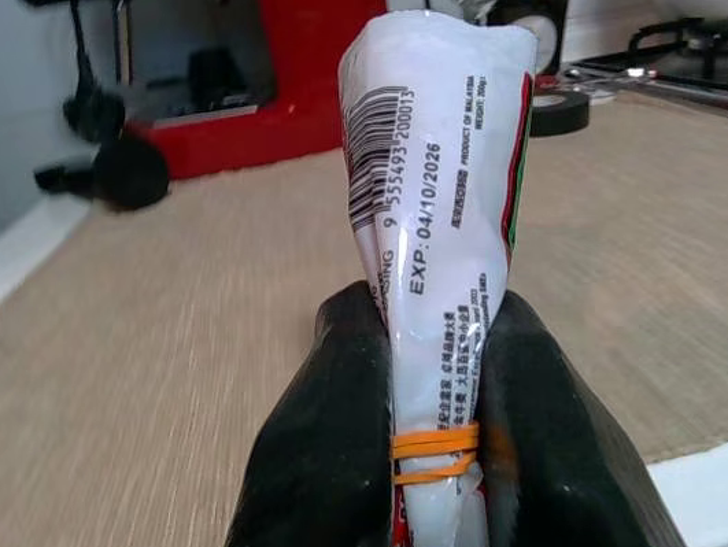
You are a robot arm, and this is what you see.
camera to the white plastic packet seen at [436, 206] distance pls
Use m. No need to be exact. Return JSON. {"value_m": 0.08}
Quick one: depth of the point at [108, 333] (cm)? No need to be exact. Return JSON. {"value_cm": 22}
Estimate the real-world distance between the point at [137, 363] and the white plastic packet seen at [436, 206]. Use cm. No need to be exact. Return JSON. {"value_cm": 15}
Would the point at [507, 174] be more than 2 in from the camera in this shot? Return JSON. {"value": true}
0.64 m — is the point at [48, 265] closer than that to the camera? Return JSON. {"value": true}
